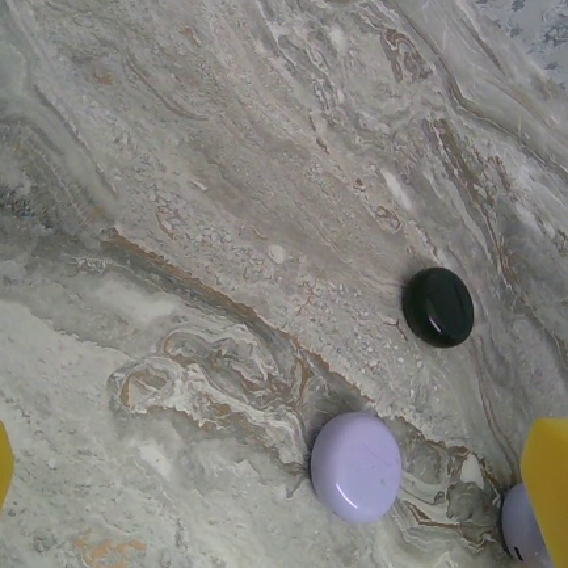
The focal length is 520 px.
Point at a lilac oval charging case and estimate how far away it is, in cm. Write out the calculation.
Position in the image: (354, 457)
Opposite edges: (356, 412), (356, 522)
Size in the image = 522 - 412 = 110 px
Real size ≈ 4.8 cm
Depth = focal length × real size / size in the image = 520 × 4.8 / 110 = 22.7 cm
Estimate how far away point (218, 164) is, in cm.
26.3
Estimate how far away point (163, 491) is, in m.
0.205
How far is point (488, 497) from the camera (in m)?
0.308
